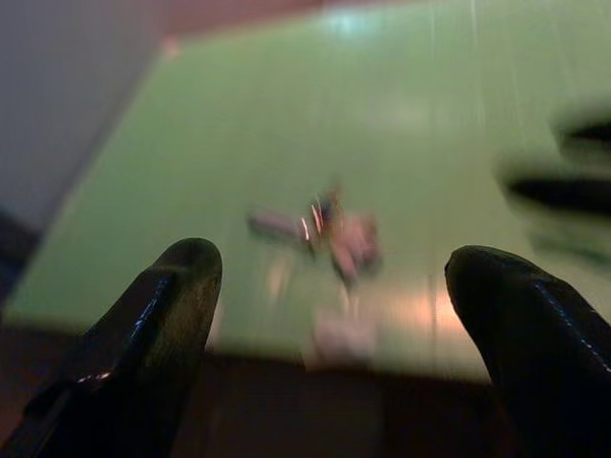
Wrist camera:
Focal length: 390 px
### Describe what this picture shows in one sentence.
A blurry view past dark gripper fingers shows a small cluttered-looking object, possibly metallic, lying on a pale green surface.

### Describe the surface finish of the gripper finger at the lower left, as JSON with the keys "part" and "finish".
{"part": "lower left gripper finger", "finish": "dark and glossy, with bright highlights"}

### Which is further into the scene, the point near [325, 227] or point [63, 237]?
point [63, 237]

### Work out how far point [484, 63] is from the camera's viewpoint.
roughly 443 mm

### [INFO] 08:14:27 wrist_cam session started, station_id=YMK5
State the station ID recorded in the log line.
The station ID is YMK5.

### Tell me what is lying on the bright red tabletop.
The tabletop is pale green, not bright red, and a small blurry object that can't be clearly identified is lying on it.

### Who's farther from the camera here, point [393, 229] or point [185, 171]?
point [185, 171]

